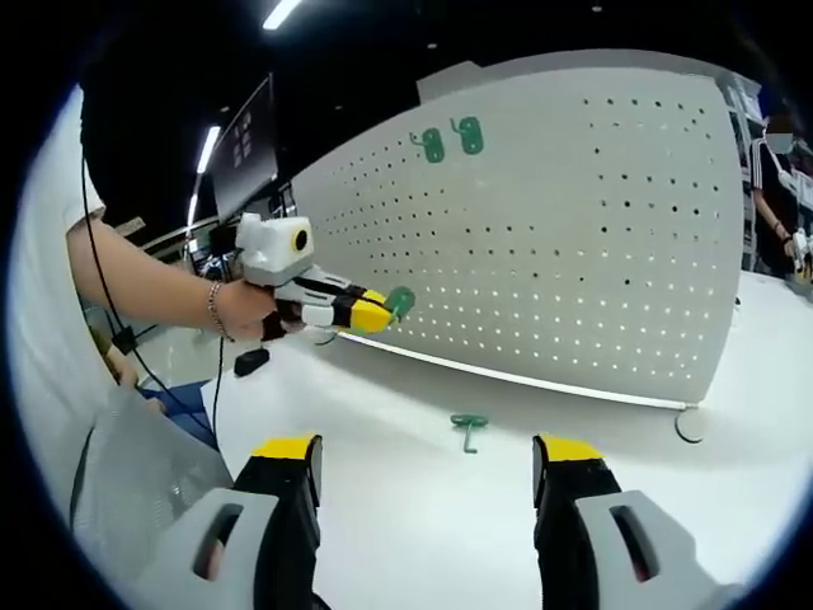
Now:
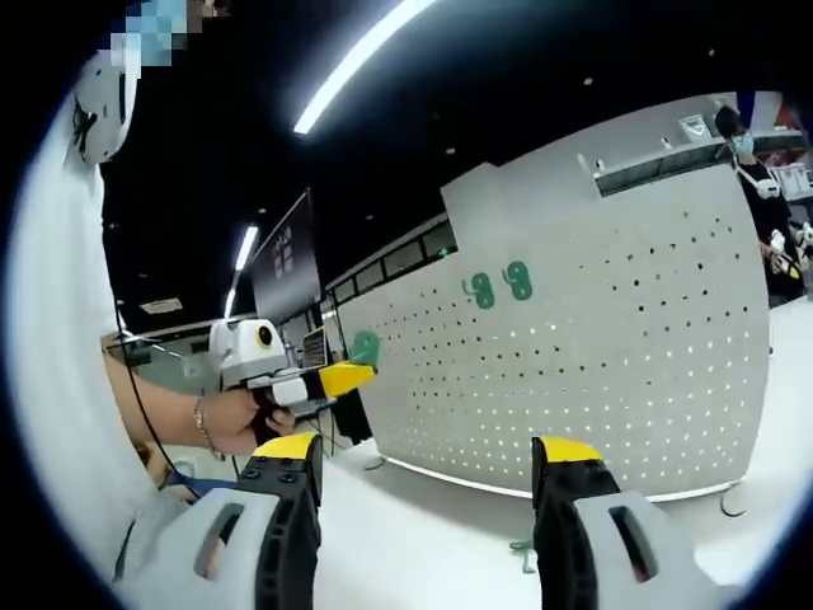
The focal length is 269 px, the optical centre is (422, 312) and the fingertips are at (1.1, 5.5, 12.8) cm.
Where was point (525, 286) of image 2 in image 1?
[476, 141]
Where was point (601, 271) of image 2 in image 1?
[561, 133]
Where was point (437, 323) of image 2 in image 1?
[386, 179]
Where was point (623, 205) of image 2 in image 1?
[591, 79]
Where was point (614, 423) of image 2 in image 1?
[564, 316]
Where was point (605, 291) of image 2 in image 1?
[562, 154]
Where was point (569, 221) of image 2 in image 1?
[530, 85]
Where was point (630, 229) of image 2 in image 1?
[597, 101]
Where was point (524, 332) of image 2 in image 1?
[472, 187]
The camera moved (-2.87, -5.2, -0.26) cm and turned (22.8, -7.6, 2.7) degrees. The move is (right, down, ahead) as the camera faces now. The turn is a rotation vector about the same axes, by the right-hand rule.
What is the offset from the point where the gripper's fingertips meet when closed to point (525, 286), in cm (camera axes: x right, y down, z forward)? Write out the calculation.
Match in image 1: (476, 141)
Lens distortion: large, but it has little effect on this depth
With the camera's turn undone = (476, 141) rotated by (-22.8, 7.6, -2.7) degrees = (499, 261)
Disparity in x = 499 − 525 = -26 px
Pixels from centre = 499 − 422 = 77 px
Depth = (focal length × move right − pixels from centre × move ahead) ÷ disparity = (269 × (-2.87) − 77 × (-0.26)) ÷ (-26) = (-772.03 − (-20.02)) ÷ (-26) = -752.01 ÷ (-26) = 28.9 cm
Right of the camera ≈ 11.7 cm
Down from the camera ≈ -2.9 cm
Offset = (right, down, depth) − fingertips = (11.7, -2.9, 28.9) − (1.1, 5.5, 12.8) = (10.6, -8.4, 16.1) cm
Would the fingertips close on that exact spot? no
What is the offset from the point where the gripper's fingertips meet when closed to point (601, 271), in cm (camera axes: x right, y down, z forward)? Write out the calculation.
Match in image 1: (561, 133)
Lens distortion: too large to triangulate
Estimated depth ≈ 22.6 cm
Right of the camera ≈ 18.1 cm
Down from the camera ≈ -4.2 cm
Offset = (right, down, depth) − fingertips = (18.1, -4.2, 22.6) − (1.1, 5.5, 12.8) = (17.0, -9.7, 9.8) cm
Would the fingertips close on that exact spot? no
